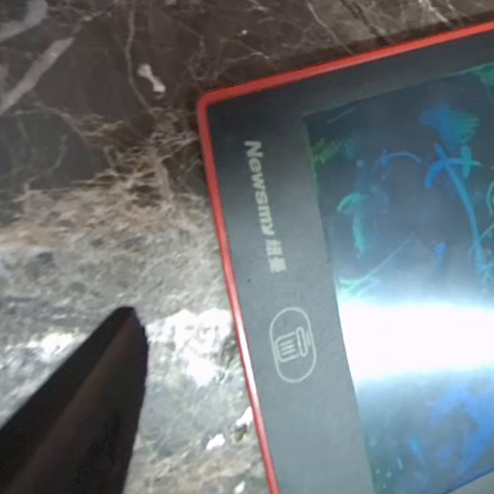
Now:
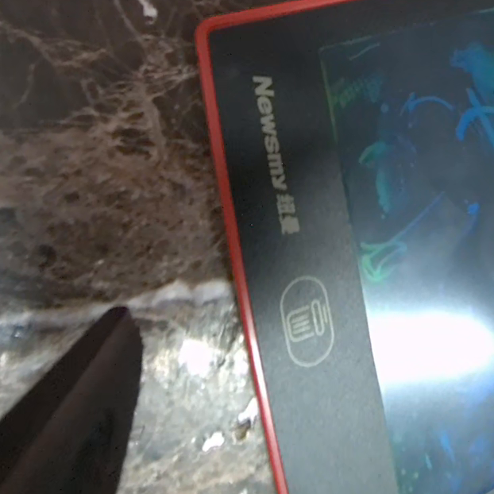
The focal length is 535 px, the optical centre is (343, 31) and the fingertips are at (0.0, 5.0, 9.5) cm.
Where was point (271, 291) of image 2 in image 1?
[261, 319]
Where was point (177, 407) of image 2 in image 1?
[185, 413]
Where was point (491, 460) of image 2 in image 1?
[456, 463]
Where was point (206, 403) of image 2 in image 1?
[209, 410]
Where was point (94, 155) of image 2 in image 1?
[115, 208]
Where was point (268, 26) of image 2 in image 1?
[257, 97]
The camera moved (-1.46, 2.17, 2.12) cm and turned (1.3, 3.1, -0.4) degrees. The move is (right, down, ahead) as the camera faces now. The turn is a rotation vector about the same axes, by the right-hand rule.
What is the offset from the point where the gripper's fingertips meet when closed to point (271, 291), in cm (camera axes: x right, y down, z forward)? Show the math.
Same point in image 1: (261, 319)
Lens distortion: small, but non-square pixels can throw off triangulation
Depth ≈ 12.7 cm
Right of the camera ≈ -1.7 cm
Down from the camera ≈ 5.8 cm
From the fingertips = (right, down, depth) - fingertips = (-1.7, 5.8, 12.7) - (0.0, 5.0, 9.5) = (-1.7, 0.8, 3.2) cm
Between the fingers? no
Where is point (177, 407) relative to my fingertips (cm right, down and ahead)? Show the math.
Same point in image 1: (185, 413)
Lens distortion: small, but non-square pixels can throw off triangulation
Depth ≈ 12.4 cm
Right of the camera ≈ -3.8 cm
Down from the camera ≈ 8.2 cm
From the fingertips = (right, down, depth) - fingertips = (-3.8, 8.2, 12.4) - (0.0, 5.0, 9.5) = (-3.8, 3.2, 2.9) cm
Between the fingers? no
